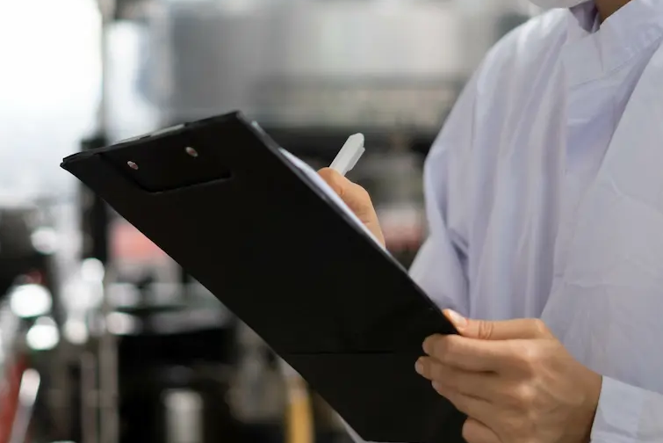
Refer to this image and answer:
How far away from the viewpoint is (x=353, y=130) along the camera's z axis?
9.42 feet

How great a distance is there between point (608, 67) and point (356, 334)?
329mm

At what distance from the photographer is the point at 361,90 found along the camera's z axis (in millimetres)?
3016

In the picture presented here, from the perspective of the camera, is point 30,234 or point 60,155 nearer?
point 30,234

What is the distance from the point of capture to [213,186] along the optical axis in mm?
737

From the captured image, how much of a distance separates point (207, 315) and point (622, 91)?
2034 mm

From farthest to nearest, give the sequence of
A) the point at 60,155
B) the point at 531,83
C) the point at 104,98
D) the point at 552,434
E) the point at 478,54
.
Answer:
the point at 60,155
the point at 478,54
the point at 104,98
the point at 531,83
the point at 552,434

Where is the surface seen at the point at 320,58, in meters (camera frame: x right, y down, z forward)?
(-0.03, -0.45, 3.05)

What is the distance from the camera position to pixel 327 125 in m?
2.92

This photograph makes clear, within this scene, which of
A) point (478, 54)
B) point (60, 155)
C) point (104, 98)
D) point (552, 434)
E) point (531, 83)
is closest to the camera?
point (552, 434)

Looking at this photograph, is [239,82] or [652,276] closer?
[652,276]

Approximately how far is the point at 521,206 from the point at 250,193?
0.37 meters

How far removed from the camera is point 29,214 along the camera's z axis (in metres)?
2.35

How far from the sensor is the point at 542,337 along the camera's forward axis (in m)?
0.81

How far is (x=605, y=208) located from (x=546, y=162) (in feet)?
0.40

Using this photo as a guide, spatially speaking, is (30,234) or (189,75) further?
(189,75)

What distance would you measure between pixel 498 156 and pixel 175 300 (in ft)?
7.40

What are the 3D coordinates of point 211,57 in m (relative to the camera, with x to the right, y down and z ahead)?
(-0.34, -0.46, 3.06)

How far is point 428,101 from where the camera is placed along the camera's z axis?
9.85ft

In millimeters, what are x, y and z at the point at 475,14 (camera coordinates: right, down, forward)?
(393, -564, 2994)

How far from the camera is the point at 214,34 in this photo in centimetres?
305

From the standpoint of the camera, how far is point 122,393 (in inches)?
105

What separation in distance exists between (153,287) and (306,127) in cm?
71
